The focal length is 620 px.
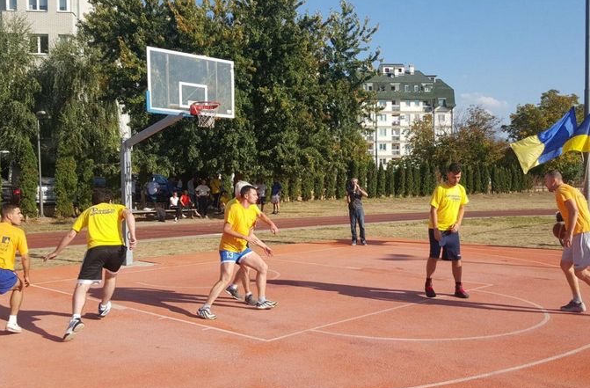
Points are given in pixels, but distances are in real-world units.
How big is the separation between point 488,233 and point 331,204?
19936 millimetres

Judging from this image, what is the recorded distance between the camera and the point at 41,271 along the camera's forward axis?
43.7 ft

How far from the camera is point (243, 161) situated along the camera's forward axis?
92.9 feet

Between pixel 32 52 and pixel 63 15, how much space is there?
31.3 feet

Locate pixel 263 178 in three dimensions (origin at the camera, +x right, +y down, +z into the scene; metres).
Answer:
(-1.61, -0.80, 31.28)

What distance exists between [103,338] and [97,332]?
1.17 ft

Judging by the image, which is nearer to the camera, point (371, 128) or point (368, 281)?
point (368, 281)

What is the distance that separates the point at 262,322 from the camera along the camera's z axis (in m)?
8.41

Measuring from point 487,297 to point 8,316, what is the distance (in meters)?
7.44

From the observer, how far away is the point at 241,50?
2829 cm

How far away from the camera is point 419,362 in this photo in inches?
258

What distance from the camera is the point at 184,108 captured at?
52.2 feet

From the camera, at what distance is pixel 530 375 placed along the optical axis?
6111mm

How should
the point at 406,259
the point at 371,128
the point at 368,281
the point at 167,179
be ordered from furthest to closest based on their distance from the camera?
the point at 371,128, the point at 167,179, the point at 406,259, the point at 368,281

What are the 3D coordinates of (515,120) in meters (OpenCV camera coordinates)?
(25.22, -8.43, 71.26)

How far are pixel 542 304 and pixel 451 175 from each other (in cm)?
241

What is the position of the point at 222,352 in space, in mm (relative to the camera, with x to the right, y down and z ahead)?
(-831, 1801, 6955)

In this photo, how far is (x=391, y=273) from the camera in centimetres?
1274

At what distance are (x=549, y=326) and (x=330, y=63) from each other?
105 ft

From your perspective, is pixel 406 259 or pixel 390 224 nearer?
pixel 406 259

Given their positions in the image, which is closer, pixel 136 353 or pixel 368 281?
pixel 136 353

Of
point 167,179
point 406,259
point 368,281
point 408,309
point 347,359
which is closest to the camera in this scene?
point 347,359

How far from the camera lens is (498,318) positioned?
28.4 feet
